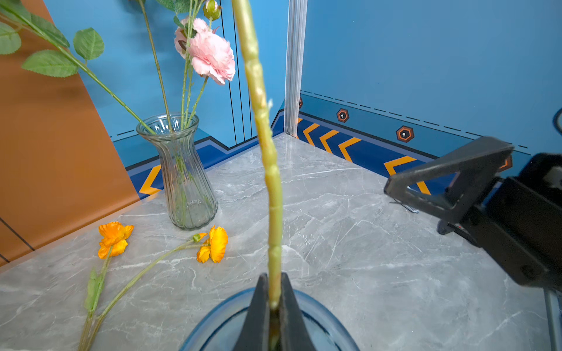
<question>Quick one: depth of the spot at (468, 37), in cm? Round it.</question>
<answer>About 41 centimetres</answer>
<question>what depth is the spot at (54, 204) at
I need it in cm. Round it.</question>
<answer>About 41 centimetres</answer>
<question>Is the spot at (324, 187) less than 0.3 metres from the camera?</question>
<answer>No</answer>
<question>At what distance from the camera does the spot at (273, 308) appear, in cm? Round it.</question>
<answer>About 7 centimetres</answer>
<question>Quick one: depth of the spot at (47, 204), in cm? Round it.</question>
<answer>About 40 centimetres</answer>
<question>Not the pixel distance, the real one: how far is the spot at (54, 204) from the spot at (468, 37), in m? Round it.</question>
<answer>About 0.93 metres</answer>
